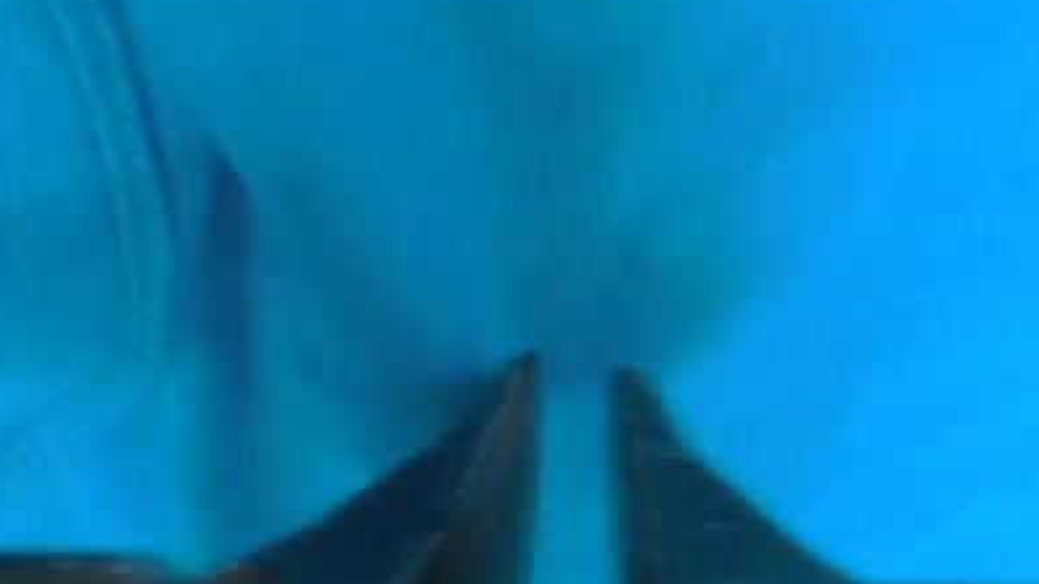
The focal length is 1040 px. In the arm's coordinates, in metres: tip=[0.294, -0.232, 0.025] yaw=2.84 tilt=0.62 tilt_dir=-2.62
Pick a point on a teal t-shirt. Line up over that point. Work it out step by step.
Teal t-shirt: pixel (902, 38)
Spot straight below the gripper: (540, 345)
Error right in the image ≈ 0.062 m
Error up in the image ≈ 0.042 m
Image right, in the arm's axes = (cos(yaw), sin(yaw)) = (cos(2.84), sin(2.84)) = (-0.955, 0.297)
Image up, in the arm's axes = (-sin(yaw), cos(yaw)) = (-0.297, -0.955)
Move = error right * image right + error up * image up = 0.062 * (-0.955, 0.297) + 0.042 * (-0.297, -0.955) = (-0.072, -0.022) m
Target = tip + move = (0.294, -0.232) + (-0.072, -0.022) = (0.222, -0.254) m
Length of the move = sqrt((-0.072)^2 + (-0.022)^2) = 0.075 m
Already lined up (within 0.02 m)? 0.075 >= 0.02, so no
